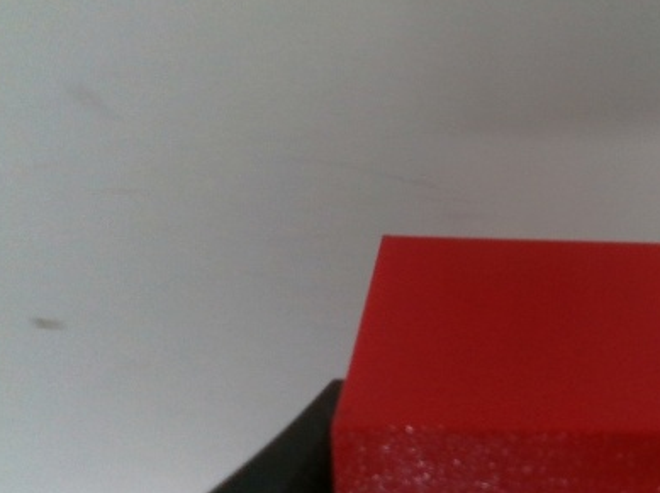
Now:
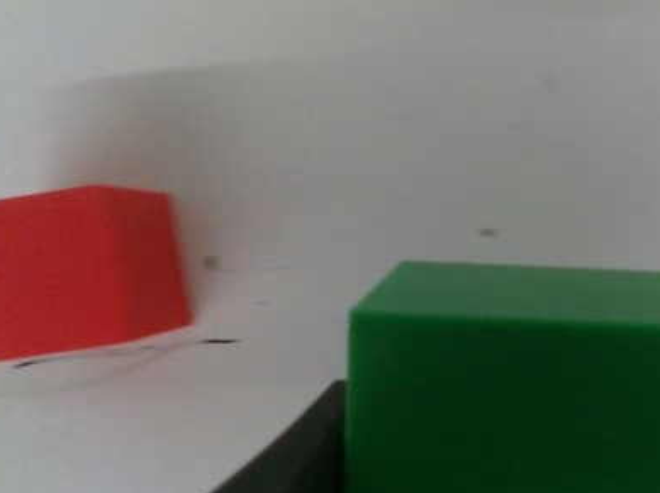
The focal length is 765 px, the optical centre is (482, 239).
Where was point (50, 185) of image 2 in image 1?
out of view
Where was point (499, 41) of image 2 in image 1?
out of view
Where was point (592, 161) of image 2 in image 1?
[180, 224]
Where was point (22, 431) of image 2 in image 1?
out of view
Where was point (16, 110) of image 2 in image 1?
out of view
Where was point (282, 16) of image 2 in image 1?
out of view
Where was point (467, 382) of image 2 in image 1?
moved
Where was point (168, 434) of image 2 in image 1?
out of view
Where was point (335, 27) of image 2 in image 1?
out of view
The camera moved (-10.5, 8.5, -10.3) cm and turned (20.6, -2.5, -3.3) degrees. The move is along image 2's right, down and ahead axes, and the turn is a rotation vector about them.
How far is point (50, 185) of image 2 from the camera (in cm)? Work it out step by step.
In image 1: out of view, so can't triangulate
Depth ~ 28.3 cm
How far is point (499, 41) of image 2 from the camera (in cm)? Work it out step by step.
In image 1: out of view, so can't triangulate
Depth ~ 27.8 cm
